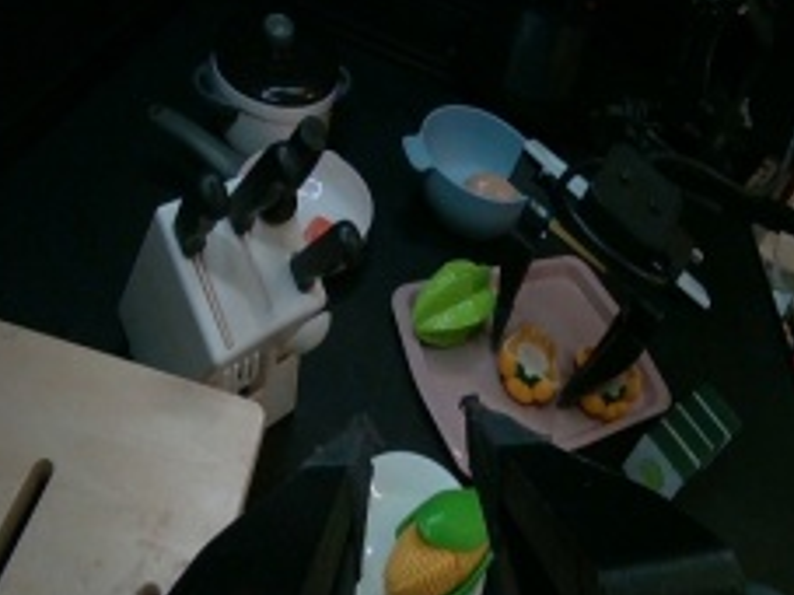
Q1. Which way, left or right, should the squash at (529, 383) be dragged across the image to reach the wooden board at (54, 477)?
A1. Left.

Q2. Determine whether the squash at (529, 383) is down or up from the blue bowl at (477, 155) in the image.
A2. Down.

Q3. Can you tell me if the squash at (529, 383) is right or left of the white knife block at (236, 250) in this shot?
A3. Right.

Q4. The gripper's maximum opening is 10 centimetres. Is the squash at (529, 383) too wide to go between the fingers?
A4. No.

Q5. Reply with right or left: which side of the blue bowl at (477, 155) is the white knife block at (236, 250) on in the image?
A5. Left.

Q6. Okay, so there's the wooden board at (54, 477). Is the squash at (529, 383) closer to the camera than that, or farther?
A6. Farther.

